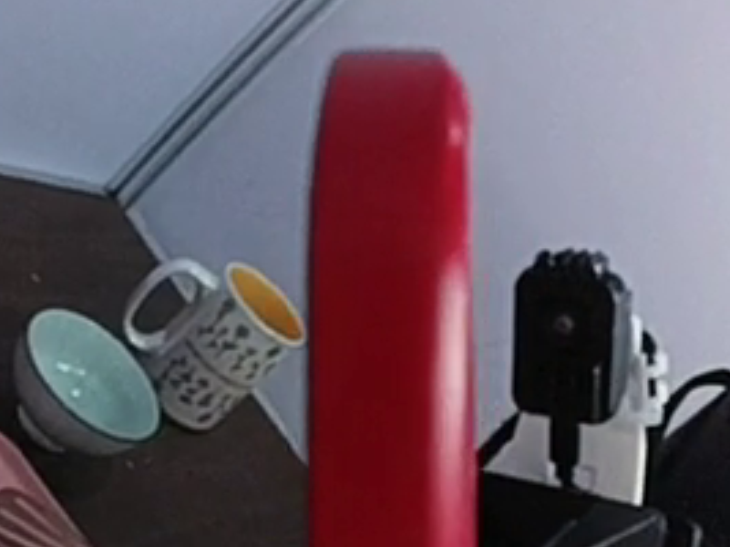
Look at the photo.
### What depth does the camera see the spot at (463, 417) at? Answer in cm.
Around 7.0 cm.

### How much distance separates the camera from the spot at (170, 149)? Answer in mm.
I'd say 1011 mm.

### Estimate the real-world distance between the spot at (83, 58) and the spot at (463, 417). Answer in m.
Straight line: 0.829 m.

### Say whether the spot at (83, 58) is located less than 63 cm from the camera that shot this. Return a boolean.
false

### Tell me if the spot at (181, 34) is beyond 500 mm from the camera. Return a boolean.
true

